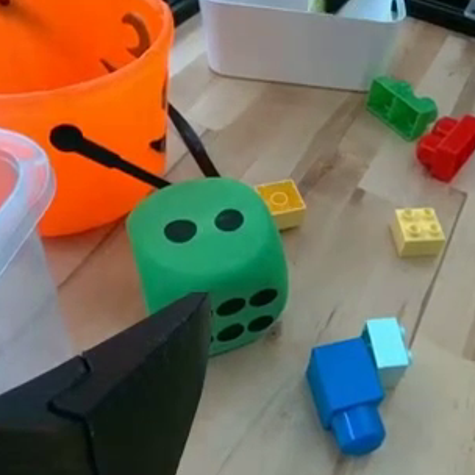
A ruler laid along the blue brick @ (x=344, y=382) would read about 60 mm.
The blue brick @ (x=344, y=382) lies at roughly 282 mm from the camera.
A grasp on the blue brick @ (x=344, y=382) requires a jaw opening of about 39 mm.
